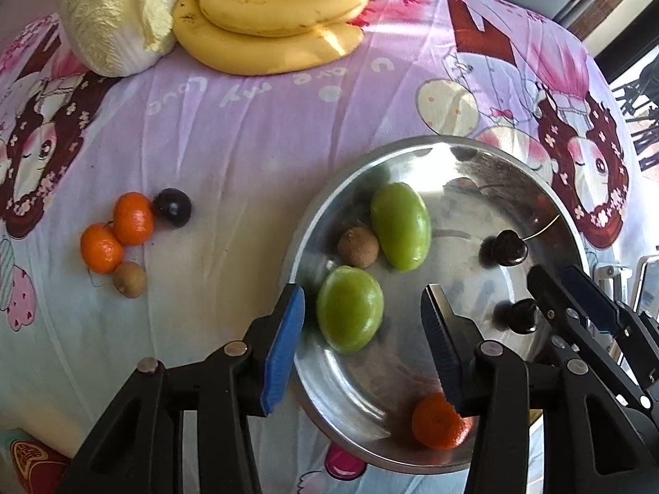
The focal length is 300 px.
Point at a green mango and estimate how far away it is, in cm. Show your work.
Position in the image: (401, 217)
Endpoints: (386, 185), (419, 265)
Size in pixels = √((419 − 386)² + (265 − 185)²) = 87 px
True size ≈ 5.5 cm
Distance from the camera = focal length × true size / size in pixels = 300 × 5.5 / 87 = 19.0 cm
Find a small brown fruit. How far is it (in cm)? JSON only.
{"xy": [130, 279], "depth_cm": 15.4}
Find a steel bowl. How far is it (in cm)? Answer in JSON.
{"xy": [478, 193], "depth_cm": 22.4}
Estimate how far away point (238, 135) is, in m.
0.208
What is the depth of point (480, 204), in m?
0.226
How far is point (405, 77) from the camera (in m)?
0.244
